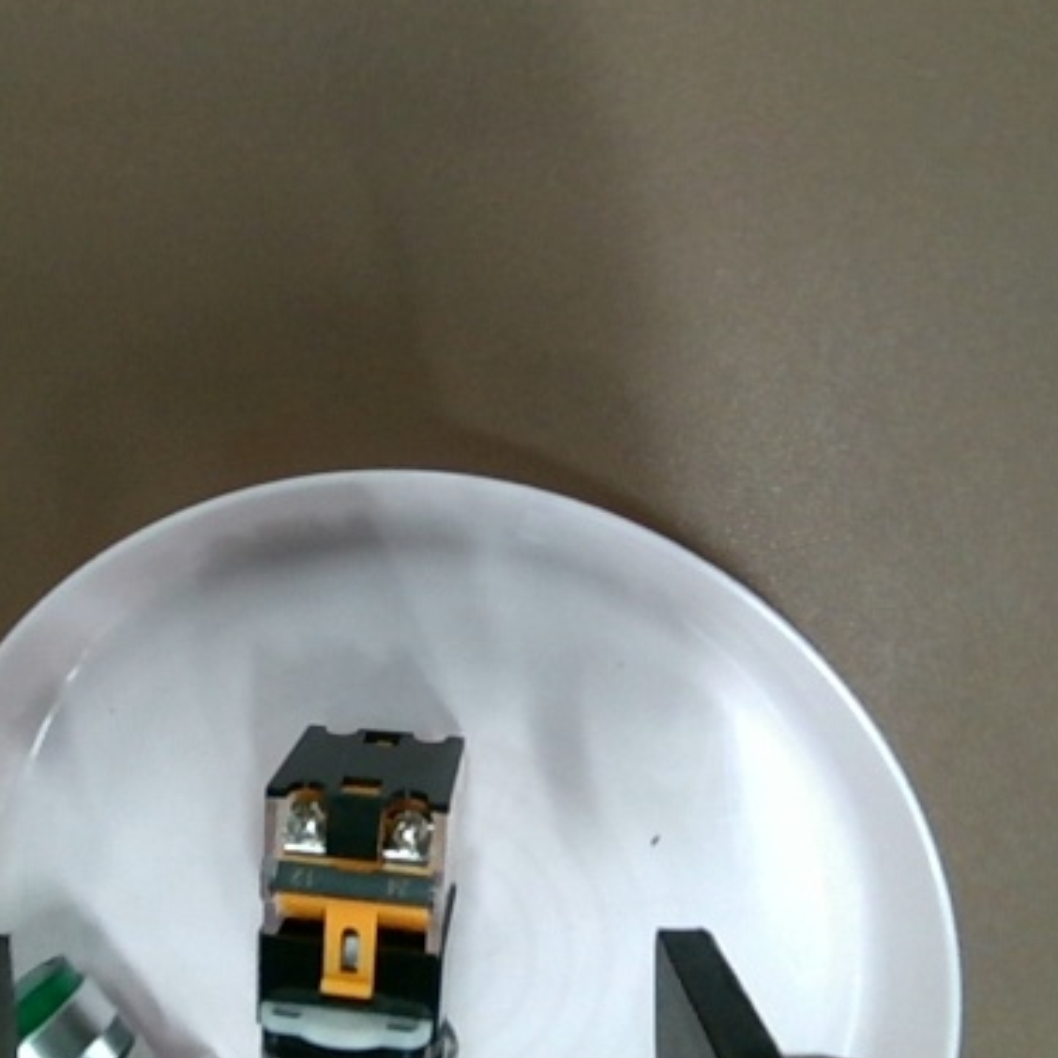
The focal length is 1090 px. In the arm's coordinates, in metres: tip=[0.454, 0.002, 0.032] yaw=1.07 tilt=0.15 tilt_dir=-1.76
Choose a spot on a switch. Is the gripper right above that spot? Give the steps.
Switch: at (361, 904)
Where the gripper would land: (340, 937)
Error right in the image ≈ 0.003 m
Error up in the image ≈ 0.005 m
Image right, in the arm's axes = (cos(yaw), sin(yaw)) = (cos(1.07), sin(1.07)) = (0.480, 0.877)
Image up, in the arm's axes = (-sin(yaw), cos(yaw)) = (-0.877, 0.480)
Move = error right · image right + error up · image up = 0.003 · (0.480, 0.877) + 0.005 · (-0.877, 0.480) = (-0.003, 0.005) m
New position = tip + move = (0.454, 0.002) + (-0.003, 0.005) = (0.451, 0.007) m
Length of the move = √((-0.003)² + 0.005²) = 0.006 m
Lined up (within 0.02 m)? 0.006 < 0.02, so yes
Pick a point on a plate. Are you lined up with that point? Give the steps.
Plate: at (735, 721)
Where the gripper would land: (340, 937)
Error right in the image ≈ 0.063 m
Error up in the image ≈ 0.027 m
Image right, in the arm's axes = (cos(yaw), sin(yaw)) = (cos(1.07), sin(1.07)) = (0.480, 0.877)
Image up, in the arm's axes = (-sin(yaw), cos(yaw)) = (-0.877, 0.480)
Move = error right · image right + error up · image up = 0.063 · (0.480, 0.877) + 0.027 · (-0.877, 0.480) = (0.007, 0.068) m
New position = tip + move = (0.454, 0.002) + (0.007, 0.068) = (0.461, 0.070) m
Length of the move = √(0.007² + 0.068²) = 0.068 m
Lined up (within 0.02 m)? 0.068 ≥ 0.02, so no
